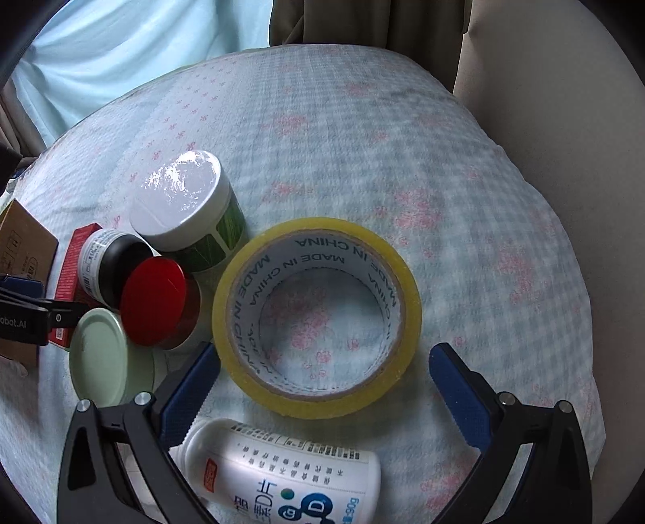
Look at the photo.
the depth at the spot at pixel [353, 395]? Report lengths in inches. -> 3.6 in or so.
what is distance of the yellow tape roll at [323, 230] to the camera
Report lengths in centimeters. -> The camera is 12.4 cm from the yellow tape roll at [323, 230].
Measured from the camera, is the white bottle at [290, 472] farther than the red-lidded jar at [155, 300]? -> No.
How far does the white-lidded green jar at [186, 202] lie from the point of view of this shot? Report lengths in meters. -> Looks like 0.120 m.
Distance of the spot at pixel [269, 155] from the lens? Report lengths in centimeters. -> About 20.1 cm from the camera.
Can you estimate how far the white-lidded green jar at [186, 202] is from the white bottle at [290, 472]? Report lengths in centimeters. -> Looks like 14.2 cm.
